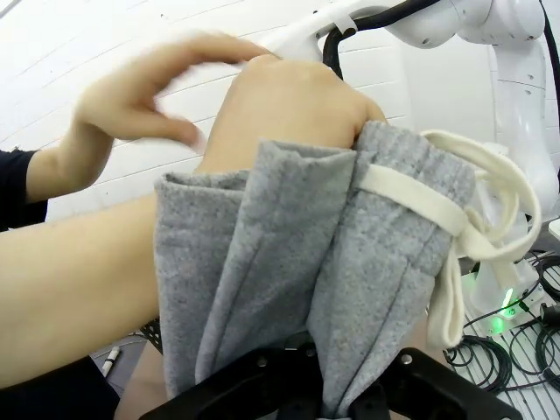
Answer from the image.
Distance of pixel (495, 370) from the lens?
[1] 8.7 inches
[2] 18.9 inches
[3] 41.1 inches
[2]
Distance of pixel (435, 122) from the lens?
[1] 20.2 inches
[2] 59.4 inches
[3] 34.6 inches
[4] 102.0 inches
[2]
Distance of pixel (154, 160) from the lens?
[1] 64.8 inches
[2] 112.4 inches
[1]
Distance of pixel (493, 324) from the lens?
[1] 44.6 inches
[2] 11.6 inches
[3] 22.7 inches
[3]
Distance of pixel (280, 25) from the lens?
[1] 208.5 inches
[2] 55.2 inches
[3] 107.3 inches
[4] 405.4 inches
[2]
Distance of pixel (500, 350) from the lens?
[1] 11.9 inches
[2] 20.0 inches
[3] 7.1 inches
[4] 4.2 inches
[2]
